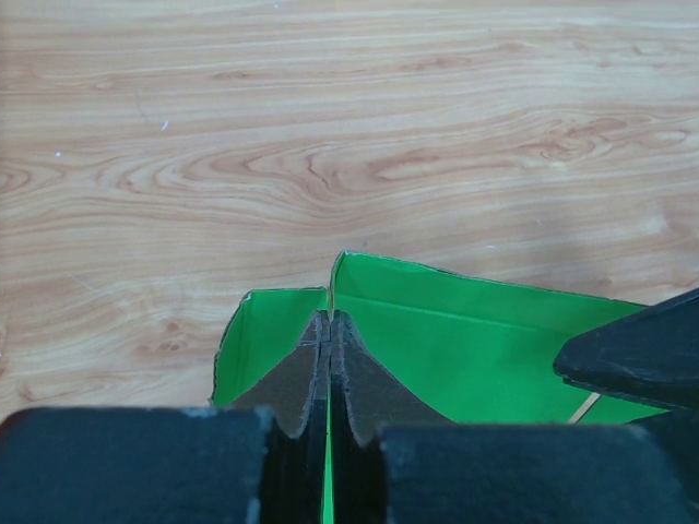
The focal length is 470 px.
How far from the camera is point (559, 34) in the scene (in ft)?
1.251

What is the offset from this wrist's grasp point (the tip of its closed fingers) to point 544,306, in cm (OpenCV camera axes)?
(7.5, -0.3, 1.9)

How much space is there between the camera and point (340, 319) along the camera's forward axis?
134 millimetres

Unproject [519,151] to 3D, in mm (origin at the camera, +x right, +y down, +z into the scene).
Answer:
(120, -78, 338)

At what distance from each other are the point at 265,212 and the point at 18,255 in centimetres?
13.9

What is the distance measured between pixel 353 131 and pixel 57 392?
0.762ft

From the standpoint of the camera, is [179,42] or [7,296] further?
[179,42]

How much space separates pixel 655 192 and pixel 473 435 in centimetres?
38.6

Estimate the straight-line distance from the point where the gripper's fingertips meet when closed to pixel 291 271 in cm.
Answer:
13.4

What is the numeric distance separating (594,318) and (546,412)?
0.042m

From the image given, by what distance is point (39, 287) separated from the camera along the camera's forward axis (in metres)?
0.250

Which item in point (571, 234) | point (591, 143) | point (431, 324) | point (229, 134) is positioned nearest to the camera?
point (431, 324)

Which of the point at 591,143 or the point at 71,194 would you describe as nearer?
the point at 71,194

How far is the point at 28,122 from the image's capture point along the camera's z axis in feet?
0.910

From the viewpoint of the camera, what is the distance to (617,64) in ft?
1.255

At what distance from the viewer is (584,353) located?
0.129 m

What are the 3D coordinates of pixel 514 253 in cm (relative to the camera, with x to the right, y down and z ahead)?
(10.8, -0.5, 31.1)

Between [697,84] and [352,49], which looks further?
[697,84]

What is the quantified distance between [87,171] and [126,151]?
0.025 meters

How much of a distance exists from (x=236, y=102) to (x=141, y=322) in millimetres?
154

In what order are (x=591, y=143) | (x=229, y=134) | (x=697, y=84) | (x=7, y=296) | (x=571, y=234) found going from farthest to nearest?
1. (x=697, y=84)
2. (x=591, y=143)
3. (x=571, y=234)
4. (x=229, y=134)
5. (x=7, y=296)

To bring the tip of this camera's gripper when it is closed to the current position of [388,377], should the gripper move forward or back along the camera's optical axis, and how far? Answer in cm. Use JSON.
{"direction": "back", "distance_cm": 5.5}

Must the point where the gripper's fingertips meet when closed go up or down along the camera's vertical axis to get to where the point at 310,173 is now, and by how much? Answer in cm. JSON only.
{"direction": "up", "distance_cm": 7.6}

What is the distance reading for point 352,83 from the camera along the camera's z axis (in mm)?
329

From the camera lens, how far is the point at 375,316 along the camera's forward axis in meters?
0.164

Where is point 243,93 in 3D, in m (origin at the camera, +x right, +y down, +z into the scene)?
(-0.071, -0.112, 0.311)

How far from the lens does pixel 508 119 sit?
0.345 meters
